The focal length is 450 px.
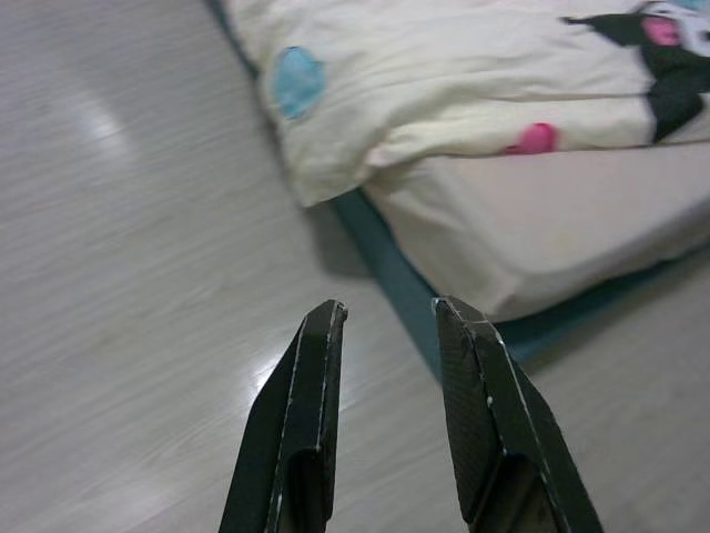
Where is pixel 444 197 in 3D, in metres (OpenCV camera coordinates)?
(0.087, -0.074, 0.474)

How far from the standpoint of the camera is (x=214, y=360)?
76.6 cm

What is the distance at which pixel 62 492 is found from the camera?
0.66 m

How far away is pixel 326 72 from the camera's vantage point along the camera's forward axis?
0.51 m

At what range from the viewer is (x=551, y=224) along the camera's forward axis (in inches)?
18.13

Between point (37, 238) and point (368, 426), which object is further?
point (37, 238)

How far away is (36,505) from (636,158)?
90.2 cm

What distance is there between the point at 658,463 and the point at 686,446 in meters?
0.06

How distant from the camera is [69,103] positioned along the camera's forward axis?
95.9cm

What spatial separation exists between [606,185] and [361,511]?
54.1 cm

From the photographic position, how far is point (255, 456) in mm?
67

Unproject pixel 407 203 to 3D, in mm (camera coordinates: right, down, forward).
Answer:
(54, -74, 519)

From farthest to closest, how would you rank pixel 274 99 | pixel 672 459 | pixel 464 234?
pixel 672 459 → pixel 274 99 → pixel 464 234

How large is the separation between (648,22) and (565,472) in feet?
1.99

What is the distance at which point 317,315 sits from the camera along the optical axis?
9.9 cm

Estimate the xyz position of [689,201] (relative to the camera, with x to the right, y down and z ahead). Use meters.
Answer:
(0.352, -0.072, 0.488)

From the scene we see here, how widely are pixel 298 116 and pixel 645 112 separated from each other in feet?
1.24

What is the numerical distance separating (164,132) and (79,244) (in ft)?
0.93

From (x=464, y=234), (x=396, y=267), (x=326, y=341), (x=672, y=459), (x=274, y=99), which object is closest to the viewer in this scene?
(x=326, y=341)

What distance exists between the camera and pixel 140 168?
0.91 m

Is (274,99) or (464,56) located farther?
(274,99)

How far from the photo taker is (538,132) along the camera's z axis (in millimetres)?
475
